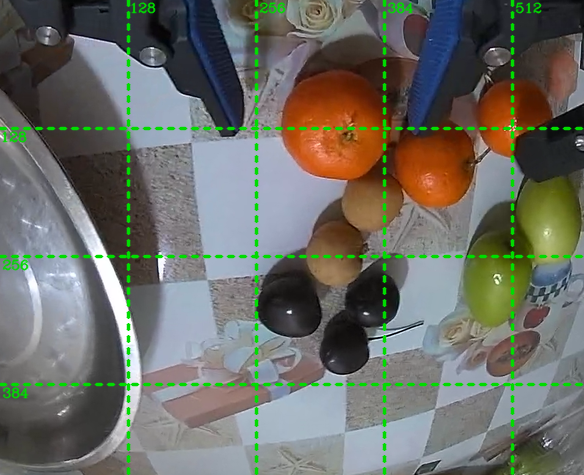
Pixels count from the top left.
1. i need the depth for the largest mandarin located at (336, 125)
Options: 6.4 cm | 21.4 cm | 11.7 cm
11.7 cm
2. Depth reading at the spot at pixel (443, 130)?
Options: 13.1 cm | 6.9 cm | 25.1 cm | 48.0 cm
13.1 cm
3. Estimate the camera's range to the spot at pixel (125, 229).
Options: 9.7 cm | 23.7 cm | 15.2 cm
15.2 cm
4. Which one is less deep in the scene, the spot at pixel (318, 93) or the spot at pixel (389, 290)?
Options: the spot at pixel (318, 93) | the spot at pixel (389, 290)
the spot at pixel (318, 93)
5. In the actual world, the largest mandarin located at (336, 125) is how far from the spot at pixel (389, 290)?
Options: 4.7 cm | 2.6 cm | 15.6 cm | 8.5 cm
8.5 cm
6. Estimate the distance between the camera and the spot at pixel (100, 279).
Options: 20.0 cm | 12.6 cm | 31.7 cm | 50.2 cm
12.6 cm
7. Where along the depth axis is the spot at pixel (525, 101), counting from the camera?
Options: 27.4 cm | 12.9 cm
12.9 cm
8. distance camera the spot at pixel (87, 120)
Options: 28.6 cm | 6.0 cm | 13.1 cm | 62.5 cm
13.1 cm
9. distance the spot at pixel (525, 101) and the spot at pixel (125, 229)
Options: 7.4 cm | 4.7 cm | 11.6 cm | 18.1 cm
18.1 cm
